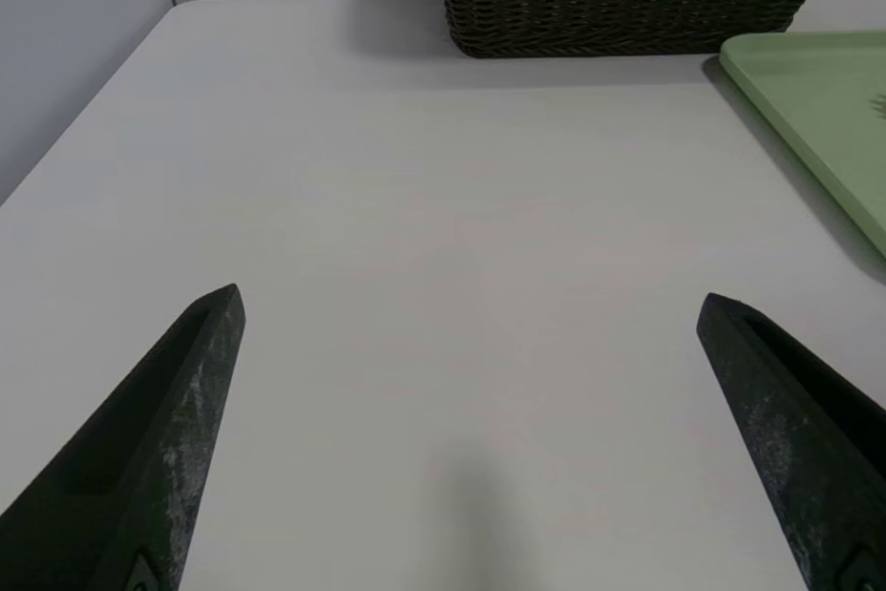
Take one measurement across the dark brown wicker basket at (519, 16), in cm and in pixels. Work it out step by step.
Actual size ≈ 23.4 cm
Edges: (448, 17), (791, 17)
Apparent size = 791 - 448 = 343 px
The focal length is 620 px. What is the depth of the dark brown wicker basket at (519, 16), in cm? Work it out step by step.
Depth = focal length * actual size / apparent size = 620 * 23.4 / 343 = 42.3 cm
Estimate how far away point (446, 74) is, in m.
0.423
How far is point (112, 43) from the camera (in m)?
0.464
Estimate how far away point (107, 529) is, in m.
0.069
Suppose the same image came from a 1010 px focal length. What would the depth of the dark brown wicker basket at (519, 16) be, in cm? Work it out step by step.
Depth = focal length * actual size / apparent size = 1010 * 23.4 / 343 = 68.9 cm
